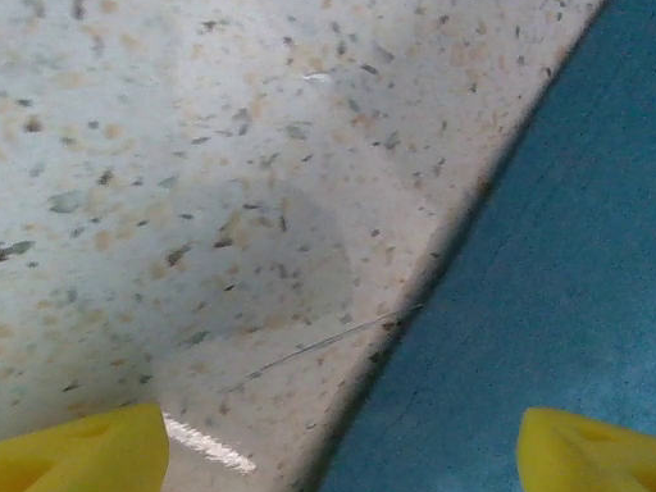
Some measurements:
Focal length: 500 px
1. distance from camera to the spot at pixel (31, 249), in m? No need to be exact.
0.08 meters
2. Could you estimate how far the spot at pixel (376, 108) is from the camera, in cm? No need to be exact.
10 centimeters
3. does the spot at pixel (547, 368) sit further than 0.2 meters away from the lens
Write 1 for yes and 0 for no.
0
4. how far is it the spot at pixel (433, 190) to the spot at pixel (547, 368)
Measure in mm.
73 millimeters
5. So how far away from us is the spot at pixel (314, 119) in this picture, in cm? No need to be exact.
9 centimeters
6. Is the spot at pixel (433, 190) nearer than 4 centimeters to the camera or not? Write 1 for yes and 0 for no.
0
